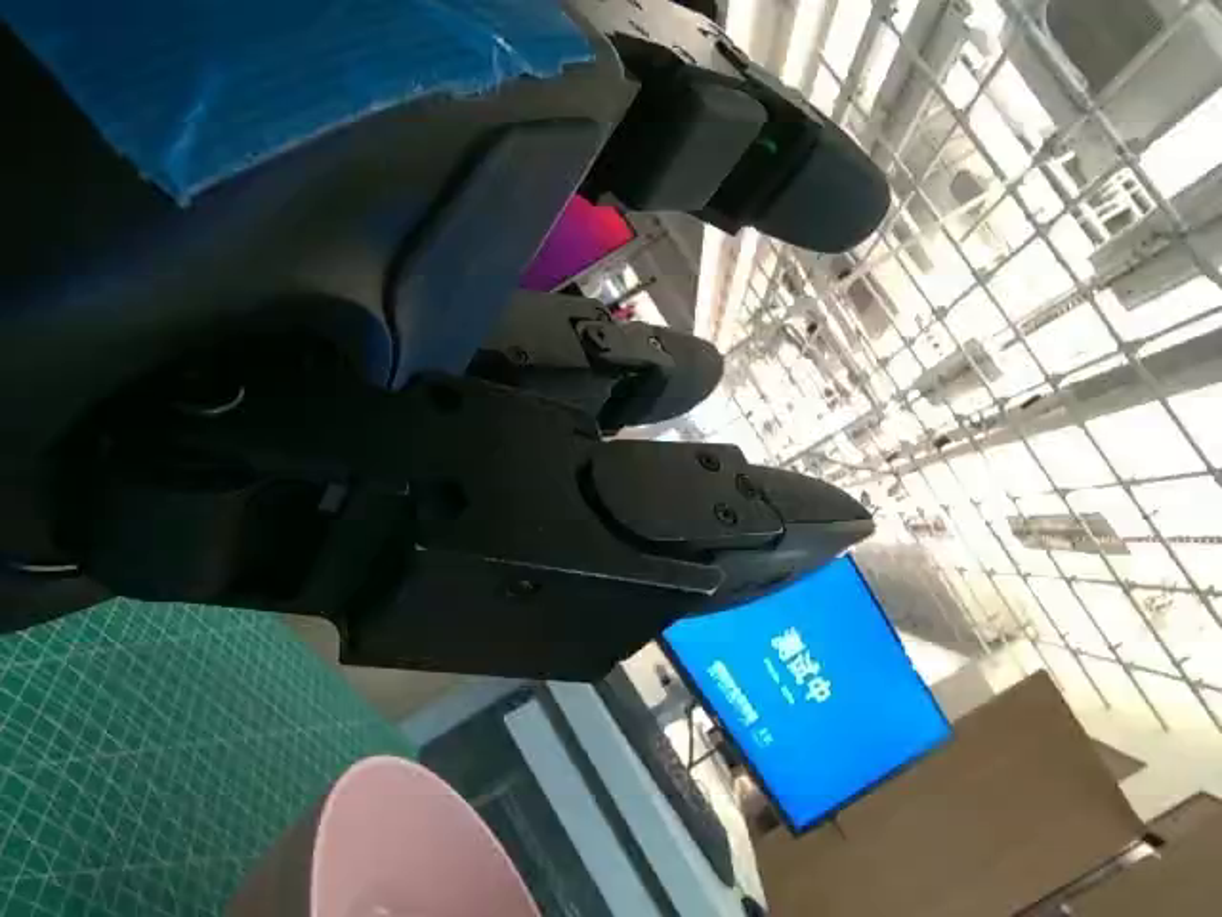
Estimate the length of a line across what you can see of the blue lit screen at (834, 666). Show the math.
Physical span ~ 33.2 cm
Edge pixels: (728, 735), (892, 630)
Span in pixels = sqrt((892 - 728)**2 + (735 - 630)**2) = 195 px
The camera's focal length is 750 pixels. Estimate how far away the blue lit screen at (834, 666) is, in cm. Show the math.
Distance = focal length * physical span / span in pixels = 750 * 33.2 / 195 = 127.7 cm
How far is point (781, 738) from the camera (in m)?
1.22
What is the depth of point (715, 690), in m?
1.20
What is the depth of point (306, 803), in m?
0.41
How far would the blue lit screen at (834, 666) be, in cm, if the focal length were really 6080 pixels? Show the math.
Distance = focal length * physical span / span in pixels = 6080 * 33.2 / 195 = 1035.2 cm
